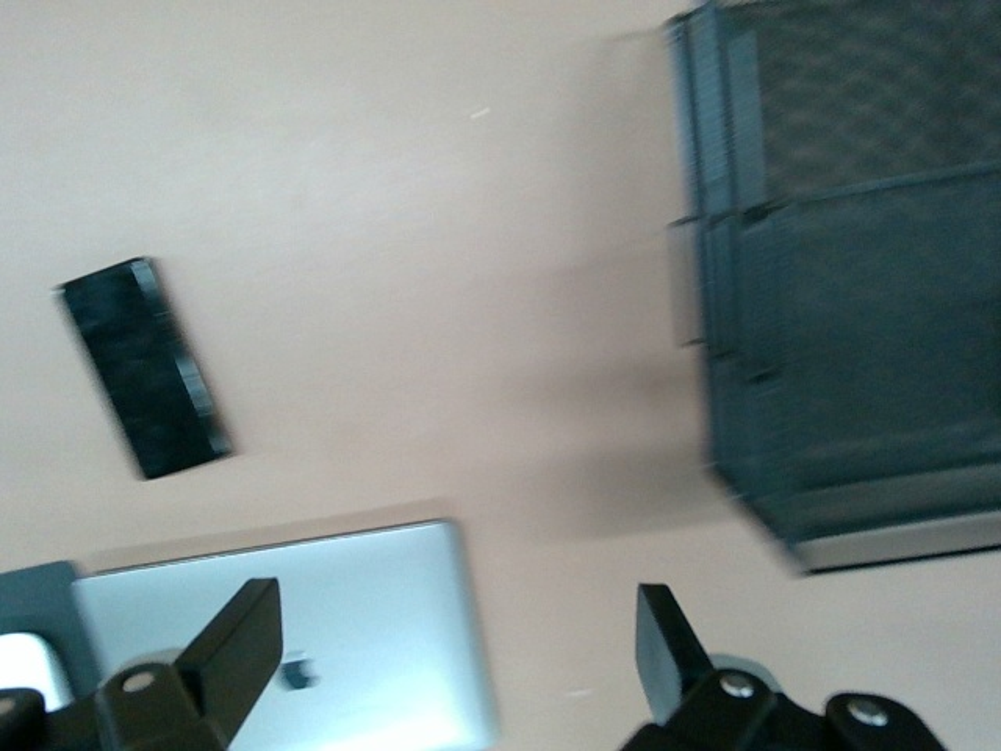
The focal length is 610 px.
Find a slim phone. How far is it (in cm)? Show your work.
Location: (143, 368)
Edges: (101, 269), (190, 466)
Size in pixels = √((190 - 101)² + (466 - 269)²) = 216 px
True size ≈ 15.8 cm
Distance from the camera = focal length · true size / size in pixels = 610 · 15.8 / 216 = 44.6 cm
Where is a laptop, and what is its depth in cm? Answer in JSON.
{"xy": [299, 643], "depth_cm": 49.2}
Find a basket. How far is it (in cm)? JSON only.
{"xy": [854, 282], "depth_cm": 44.2}
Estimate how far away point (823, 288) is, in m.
0.443
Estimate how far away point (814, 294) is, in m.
0.444
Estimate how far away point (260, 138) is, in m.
0.422
